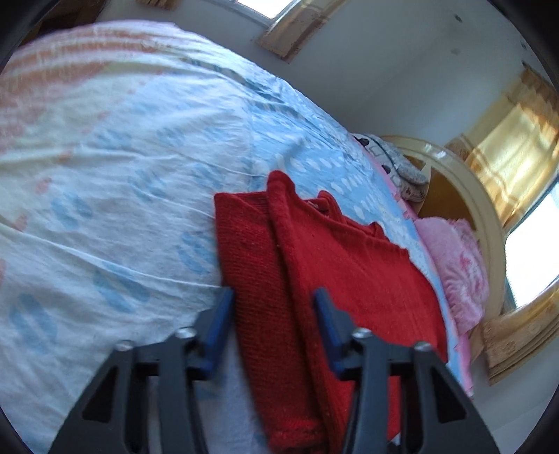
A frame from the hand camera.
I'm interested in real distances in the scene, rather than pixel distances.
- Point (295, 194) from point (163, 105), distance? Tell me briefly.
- That's roughly 15.9 cm.
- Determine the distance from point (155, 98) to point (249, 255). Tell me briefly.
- The distance is about 19.1 cm.
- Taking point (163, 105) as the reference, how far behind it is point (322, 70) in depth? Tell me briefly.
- Something like 131.1 cm.
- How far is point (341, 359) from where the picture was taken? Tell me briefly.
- 6.8 cm or so.
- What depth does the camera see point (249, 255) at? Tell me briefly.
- Somewhere near 11.6 cm.
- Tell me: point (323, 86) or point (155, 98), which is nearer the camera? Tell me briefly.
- Point (155, 98) is nearer.
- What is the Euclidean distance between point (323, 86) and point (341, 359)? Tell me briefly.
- Close to 218.2 cm.
